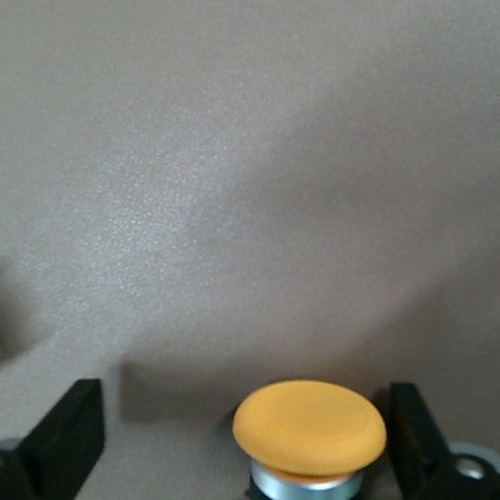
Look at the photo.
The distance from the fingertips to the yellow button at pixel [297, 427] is 40 millimetres.
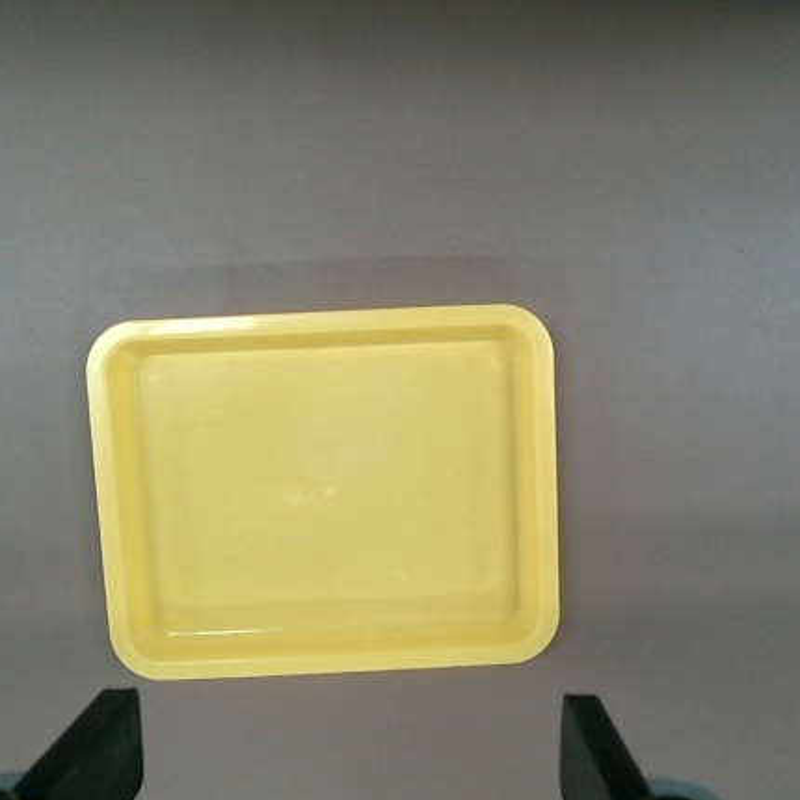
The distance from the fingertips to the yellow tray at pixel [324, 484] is 387 millimetres.
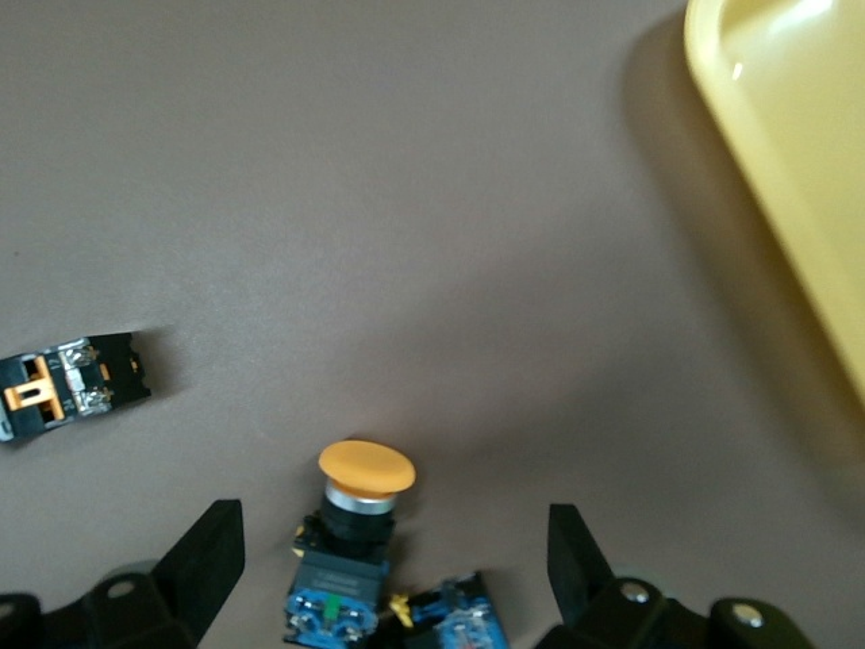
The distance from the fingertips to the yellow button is 43 millimetres.
